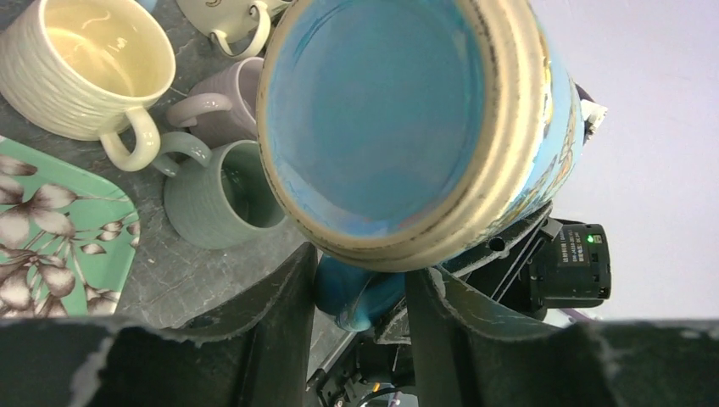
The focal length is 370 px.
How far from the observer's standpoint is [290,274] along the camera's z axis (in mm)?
106

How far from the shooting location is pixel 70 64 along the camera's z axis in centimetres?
31.4

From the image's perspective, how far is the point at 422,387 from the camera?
105 mm

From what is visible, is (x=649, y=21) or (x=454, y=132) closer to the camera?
(x=454, y=132)

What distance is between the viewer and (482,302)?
0.087m

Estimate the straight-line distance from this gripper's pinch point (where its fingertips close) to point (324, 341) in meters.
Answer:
0.392

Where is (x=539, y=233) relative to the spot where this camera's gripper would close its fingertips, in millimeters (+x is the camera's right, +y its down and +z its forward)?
(103, -2, 62)

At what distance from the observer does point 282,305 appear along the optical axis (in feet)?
0.280

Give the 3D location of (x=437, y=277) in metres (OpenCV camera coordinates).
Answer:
(0.020, 0.020, 0.103)

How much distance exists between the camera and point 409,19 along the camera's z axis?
0.298ft

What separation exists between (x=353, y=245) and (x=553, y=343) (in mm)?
63

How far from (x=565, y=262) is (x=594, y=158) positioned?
0.417 m

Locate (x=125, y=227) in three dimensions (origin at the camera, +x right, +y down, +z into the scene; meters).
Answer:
(-0.209, 0.020, 0.316)

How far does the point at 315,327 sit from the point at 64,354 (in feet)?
1.602

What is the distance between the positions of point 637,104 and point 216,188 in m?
0.594

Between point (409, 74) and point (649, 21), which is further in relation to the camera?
point (649, 21)

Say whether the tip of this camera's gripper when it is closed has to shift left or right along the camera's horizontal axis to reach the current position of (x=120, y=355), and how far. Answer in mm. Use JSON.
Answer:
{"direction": "left", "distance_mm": 21}

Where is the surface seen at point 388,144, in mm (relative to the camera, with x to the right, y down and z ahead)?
(6, -16, 99)

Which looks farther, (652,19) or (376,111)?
(652,19)

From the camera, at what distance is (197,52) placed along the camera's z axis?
430 mm

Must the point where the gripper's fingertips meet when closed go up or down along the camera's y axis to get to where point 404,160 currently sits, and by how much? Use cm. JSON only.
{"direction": "up", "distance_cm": 3.0}

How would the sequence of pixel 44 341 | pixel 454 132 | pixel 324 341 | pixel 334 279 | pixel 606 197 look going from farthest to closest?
1. pixel 606 197
2. pixel 324 341
3. pixel 334 279
4. pixel 454 132
5. pixel 44 341

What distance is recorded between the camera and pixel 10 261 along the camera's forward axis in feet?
0.839

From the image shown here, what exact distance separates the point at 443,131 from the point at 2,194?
327 millimetres

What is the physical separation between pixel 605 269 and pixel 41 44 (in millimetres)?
405

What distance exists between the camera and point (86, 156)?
312 millimetres

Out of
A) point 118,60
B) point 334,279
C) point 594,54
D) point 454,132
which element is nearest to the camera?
point 454,132
